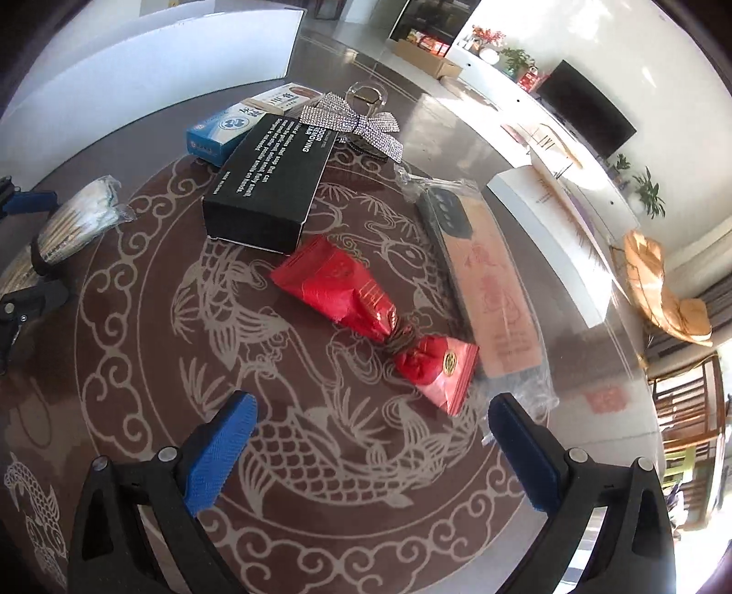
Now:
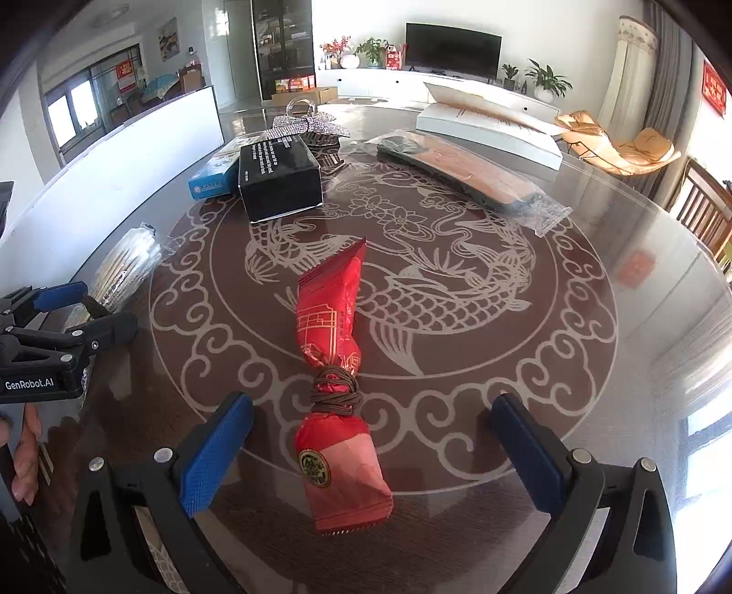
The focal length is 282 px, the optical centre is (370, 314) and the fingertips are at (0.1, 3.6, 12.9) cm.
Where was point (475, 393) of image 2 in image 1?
[295, 550]
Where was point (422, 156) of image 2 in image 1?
[456, 243]
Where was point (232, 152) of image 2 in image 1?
[261, 109]
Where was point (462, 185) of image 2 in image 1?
[464, 317]
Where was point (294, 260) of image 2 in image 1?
[218, 325]
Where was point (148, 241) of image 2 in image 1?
[101, 208]
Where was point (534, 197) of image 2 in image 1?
[526, 373]
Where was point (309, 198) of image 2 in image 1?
[276, 244]
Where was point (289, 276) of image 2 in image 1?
[202, 344]
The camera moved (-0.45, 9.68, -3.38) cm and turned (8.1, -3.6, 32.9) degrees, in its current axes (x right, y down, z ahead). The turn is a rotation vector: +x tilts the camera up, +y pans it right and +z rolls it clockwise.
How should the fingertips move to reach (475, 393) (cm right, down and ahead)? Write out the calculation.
Match in image 1: (295, 550)
Lens distortion: too large to triangulate
Estimated depth ~ 11.7 cm
Right of the camera ~ 4.7 cm
Down from the camera ~ 3.6 cm
From the fingertips = (right, down, depth) - fingertips = (4.7, 3.6, 11.7) - (0.1, 3.6, 12.9) = (4.6, 0.0, -1.2) cm
Between the fingers? maybe
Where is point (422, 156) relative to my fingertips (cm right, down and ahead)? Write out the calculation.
Match in image 1: (456, 243)
Lens distortion: too large to triangulate
Estimated depth ~ 23.5 cm
Right of the camera ~ 4.9 cm
Down from the camera ~ -15.1 cm
From the fingertips = (right, down, depth) - fingertips = (4.9, -15.1, 23.5) - (0.1, 3.6, 12.9) = (4.8, -18.7, 10.6) cm
Between the fingers? no
